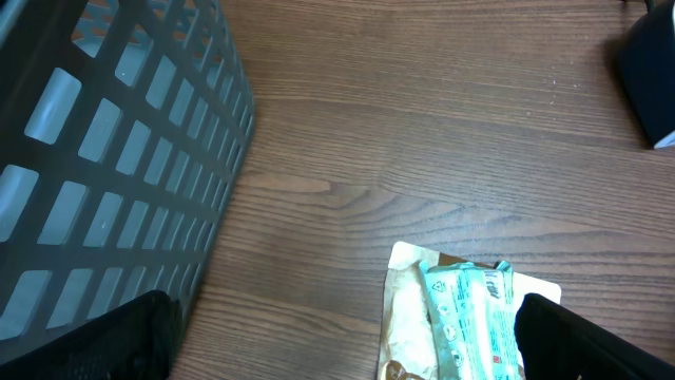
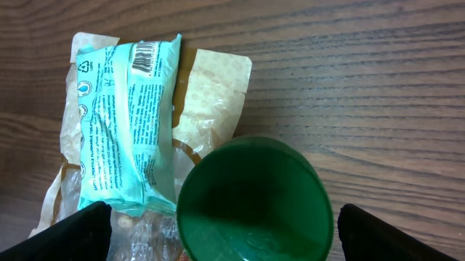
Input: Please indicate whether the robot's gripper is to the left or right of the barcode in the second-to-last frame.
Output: left
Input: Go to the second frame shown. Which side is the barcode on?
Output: left
